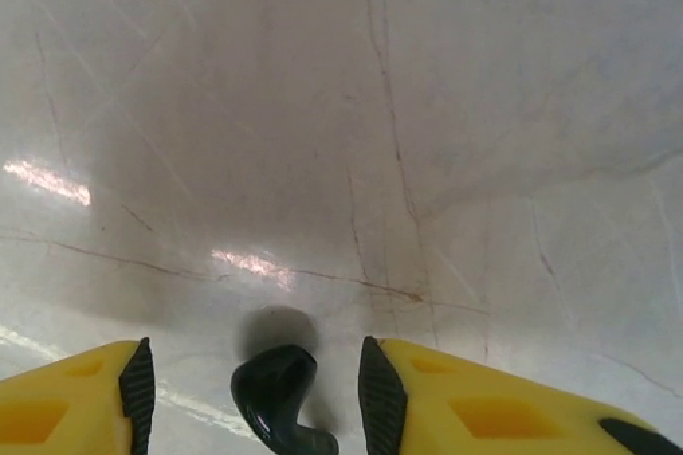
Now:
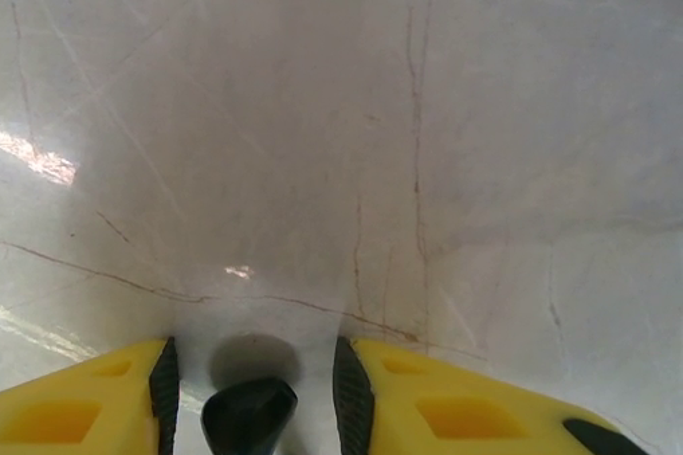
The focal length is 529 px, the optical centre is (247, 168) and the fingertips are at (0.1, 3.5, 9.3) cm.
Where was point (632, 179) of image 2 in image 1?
[595, 128]
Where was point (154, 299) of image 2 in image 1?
[180, 281]
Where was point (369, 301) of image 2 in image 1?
[372, 266]
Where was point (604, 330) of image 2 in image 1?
[597, 276]
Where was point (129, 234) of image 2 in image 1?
[151, 223]
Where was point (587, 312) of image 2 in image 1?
[577, 259]
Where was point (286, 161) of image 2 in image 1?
[279, 144]
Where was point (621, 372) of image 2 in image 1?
[622, 317]
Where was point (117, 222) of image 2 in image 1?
[140, 213]
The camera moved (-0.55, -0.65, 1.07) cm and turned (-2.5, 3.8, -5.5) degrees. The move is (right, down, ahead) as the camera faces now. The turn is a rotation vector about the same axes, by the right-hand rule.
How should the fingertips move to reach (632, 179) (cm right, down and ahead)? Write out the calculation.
Match in image 1: (595, 128)
Lens distortion: small
Corrected for the turn = (595, 128) rotated by (2.5, -3.8, 5.5) degrees = (551, 138)
Disparity in x = 551 - 632 = -81 px
Pixels from centre = 551 - 247 = 304 px
Depth = (focal length * move right - pixels from centre * move ahead) / disparity = (529 * (-0.55) - 304 * 1.07) / (-81) = (-290.95 - 325.28) / (-81) = -616.23 / (-81) = 7.6 cm
Right of the camera = (x - centre x) * depth / focal length = (632 - 247) * 7.6 / 529 = 5.5 cm
Down from the camera = (y - centre y) * depth / focal length = (179 - 168) * 7.6 / 529 = 0.2 cm
From the fingertips = (right, down, depth) - fingertips = (5.5, 0.2, 7.6) - (0.1, 3.5, 9.3) = (5.4, -3.3, -1.7) cm
Is that point where the fingertips would close? no
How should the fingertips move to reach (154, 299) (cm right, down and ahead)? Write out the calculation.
Match in image 1: (180, 281)
Lens distortion: small
Corrected for the turn = (180, 281) rotated by (2.5, -3.8, 5.5) degrees = (135, 250)
Disparity in y = 250 - 299 = -49 px
Pixels from centre = 250 - 168 = 82 px
Depth = (focal length * move down - pixels from centre * move ahead) / disparity = (529 * (-0.65) - 82 * 1.07) / (-49) = (-343.85 - 87.74) / (-49) = -431.59 / (-49) = 8.8 cm
Right of the camera = (x - centre x) * depth / focal length = (154 - 247) * 8.8 / 529 = -1.5 cm
Down from the camera = (y - centre y) * depth / focal length = (299 - 168) * 8.8 / 529 = 2.2 cm
From the fingertips = (right, down, depth) - fingertips = (-1.5, 2.2, 8.8) - (0.1, 3.5, 9.3) = (-1.6, -1.3, -0.5) cm
Is that point where the fingertips would close? maybe
